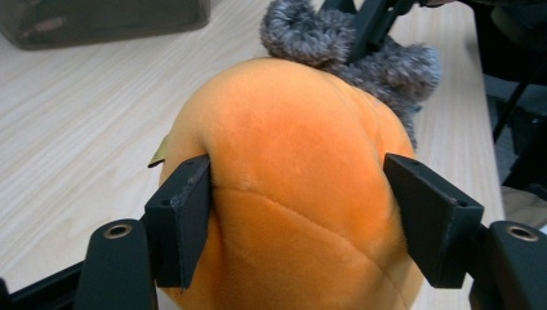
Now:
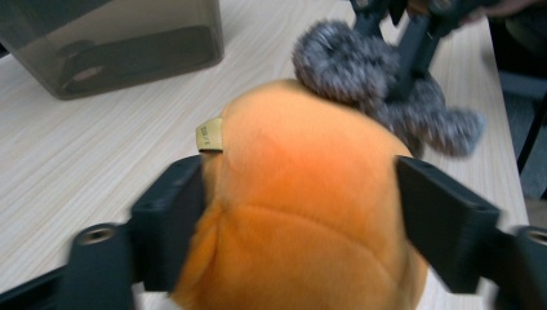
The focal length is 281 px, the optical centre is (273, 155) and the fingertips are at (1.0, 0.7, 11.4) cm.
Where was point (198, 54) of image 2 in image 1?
[181, 14]
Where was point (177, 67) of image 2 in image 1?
[158, 26]
